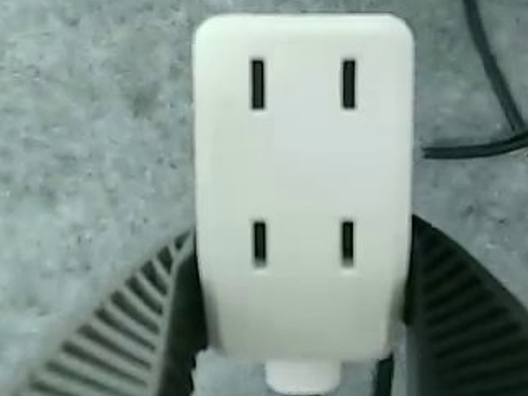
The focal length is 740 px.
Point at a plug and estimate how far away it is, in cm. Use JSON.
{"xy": [303, 99], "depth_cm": 10.7}
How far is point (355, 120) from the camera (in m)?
0.107
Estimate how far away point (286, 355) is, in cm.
11.4
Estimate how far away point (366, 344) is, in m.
0.113
